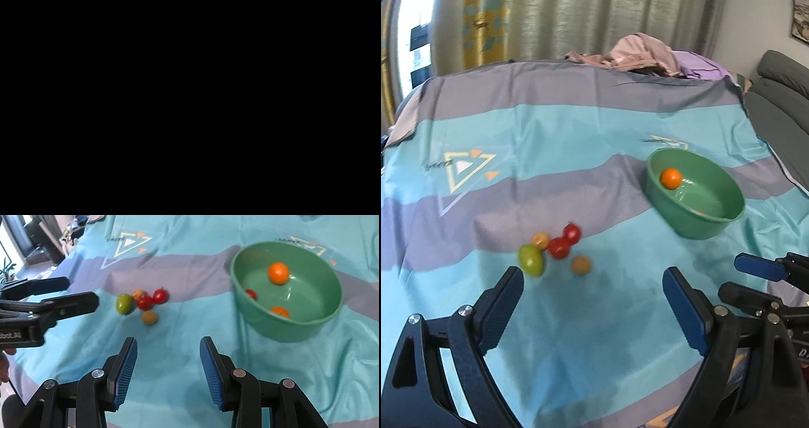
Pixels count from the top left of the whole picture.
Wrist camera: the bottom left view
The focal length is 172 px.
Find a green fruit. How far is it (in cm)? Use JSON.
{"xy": [123, 303], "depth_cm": 32.2}
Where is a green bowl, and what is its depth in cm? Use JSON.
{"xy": [282, 328], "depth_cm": 18.5}
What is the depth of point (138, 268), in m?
0.39
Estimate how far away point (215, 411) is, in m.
0.16
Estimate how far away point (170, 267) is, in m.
0.37
